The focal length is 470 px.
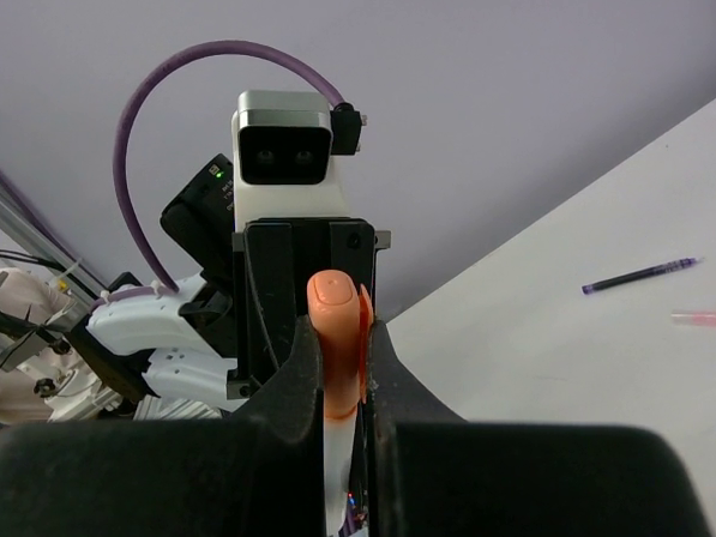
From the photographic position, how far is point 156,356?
1.679 ft

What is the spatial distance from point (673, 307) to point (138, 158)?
0.67m

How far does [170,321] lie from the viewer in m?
0.40

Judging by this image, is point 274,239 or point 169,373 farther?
point 169,373

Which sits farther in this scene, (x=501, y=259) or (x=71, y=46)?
(x=501, y=259)

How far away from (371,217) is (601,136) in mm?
388

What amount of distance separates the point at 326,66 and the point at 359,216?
22.0cm

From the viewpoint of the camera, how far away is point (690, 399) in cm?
39.9

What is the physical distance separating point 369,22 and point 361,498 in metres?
0.61

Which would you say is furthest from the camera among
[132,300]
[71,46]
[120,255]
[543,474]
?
[120,255]

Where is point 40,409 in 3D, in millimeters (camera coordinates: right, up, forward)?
(-830, -368, 1209)

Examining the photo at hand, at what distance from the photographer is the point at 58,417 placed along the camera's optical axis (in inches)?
45.49

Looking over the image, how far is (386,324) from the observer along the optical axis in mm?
790

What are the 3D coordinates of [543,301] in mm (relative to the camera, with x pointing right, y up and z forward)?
(232, -41, 584)

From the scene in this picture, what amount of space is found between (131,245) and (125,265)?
0.113 ft

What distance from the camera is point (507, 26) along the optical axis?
2.128 ft

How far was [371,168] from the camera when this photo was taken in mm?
701

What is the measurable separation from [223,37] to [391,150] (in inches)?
10.69

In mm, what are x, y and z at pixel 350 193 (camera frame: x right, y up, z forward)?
(-11, 113, 712)

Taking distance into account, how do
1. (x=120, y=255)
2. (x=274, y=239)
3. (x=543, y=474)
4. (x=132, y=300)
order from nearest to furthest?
1. (x=543, y=474)
2. (x=274, y=239)
3. (x=132, y=300)
4. (x=120, y=255)

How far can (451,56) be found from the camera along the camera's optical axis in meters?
0.65

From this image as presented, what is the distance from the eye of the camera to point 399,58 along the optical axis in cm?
64.3

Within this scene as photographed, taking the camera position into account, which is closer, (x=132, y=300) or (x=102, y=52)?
(x=132, y=300)
